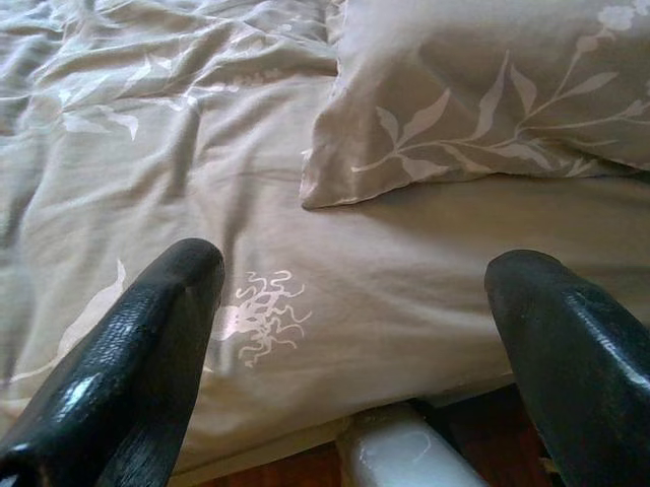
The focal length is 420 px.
At what distance from the camera does point column 515, row 270 appear?
(A) 13.7 cm
(B) 9.0 cm
(C) 20.9 cm
Answer: B
distance from point column 282, row 385 to point column 633, row 264?
(A) 41.3 cm
(B) 24.4 cm
Answer: B
Does point column 211, row 23 fall at a range of less than 90 cm from the camera?
(A) Yes
(B) No
Answer: A
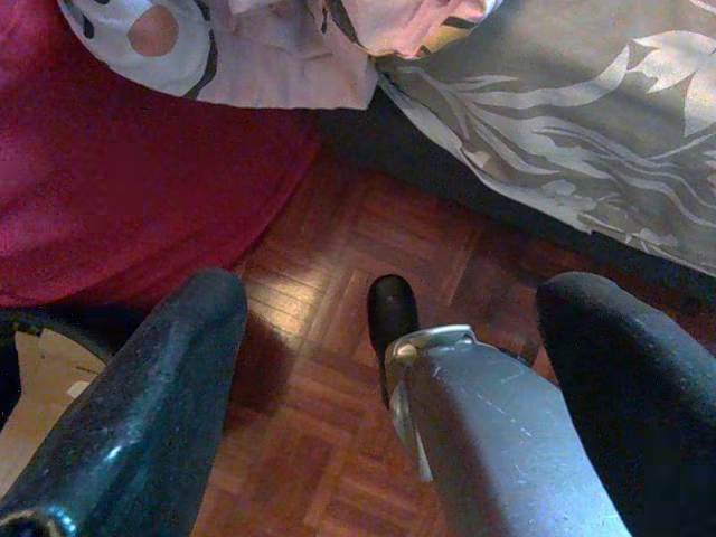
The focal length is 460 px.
At what distance from the camera does point column 283, row 214 appear?
(A) 138.2 cm
(B) 65.5 cm
(C) 14.7 cm
(D) 31.1 cm
Answer: B
distance from point column 283, row 214 to point column 669, row 520?
(A) 62.2 cm
(B) 156.7 cm
(C) 248.8 cm
(D) 98.7 cm
Answer: A
Does point column 669, row 520 fall at a range of less than 20 cm from the camera?
(A) No
(B) Yes
Answer: B
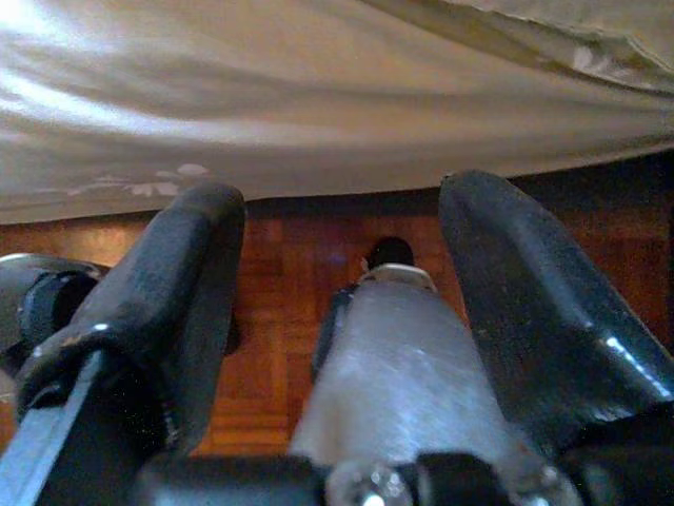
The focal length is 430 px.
At what distance from the camera does point column 209, row 130 appear?
(A) 40.1 cm
(B) 25.2 cm
Answer: B
distance from point column 75, row 66 to point column 263, row 89?
(A) 10.1 cm
(B) 14.6 cm
(C) 7.0 cm
(D) 4.9 cm
Answer: A
Does point column 75, row 66 fall at a range of less than 40 cm from the camera?
(A) Yes
(B) No
Answer: A
